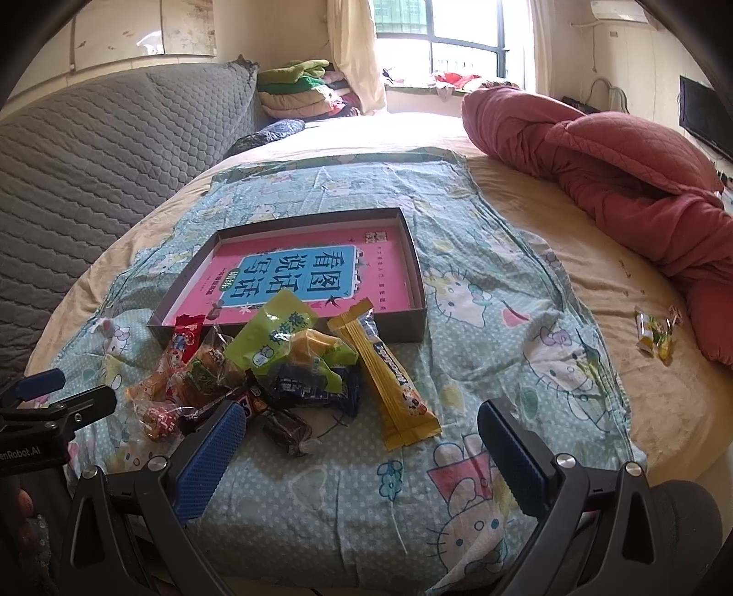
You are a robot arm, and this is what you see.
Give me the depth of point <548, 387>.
The estimated depth of point <548, 387> from the camera is 0.206 m.
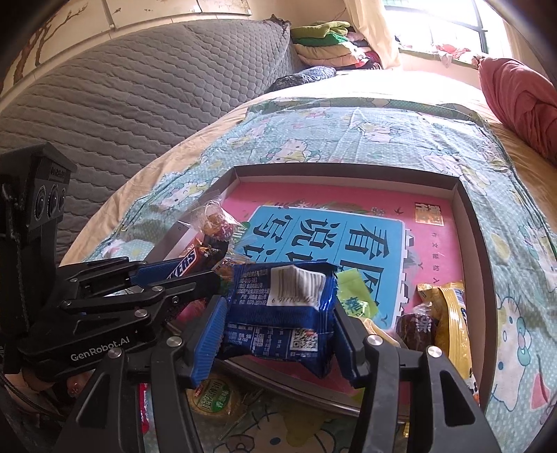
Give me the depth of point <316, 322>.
The estimated depth of point <316, 322> from the camera is 0.089 m.
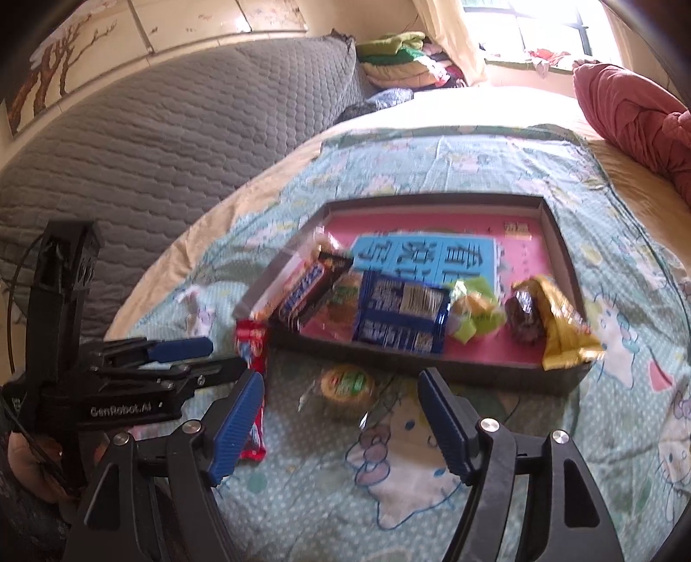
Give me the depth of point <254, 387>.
The estimated depth of point <254, 387> from the camera is 0.103 m.
